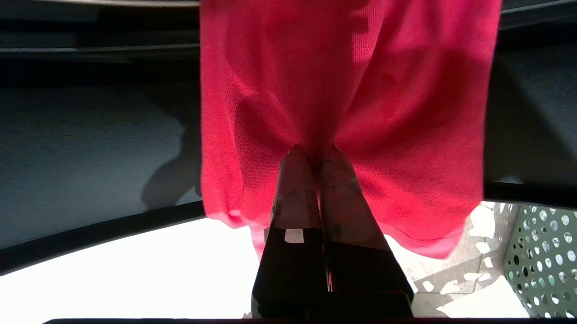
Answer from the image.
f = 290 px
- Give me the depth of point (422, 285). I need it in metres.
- Maybe 0.586 metres.
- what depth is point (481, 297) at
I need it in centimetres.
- Its depth is about 58.1 centimetres.
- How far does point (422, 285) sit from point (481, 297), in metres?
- Straight line: 0.121 metres.
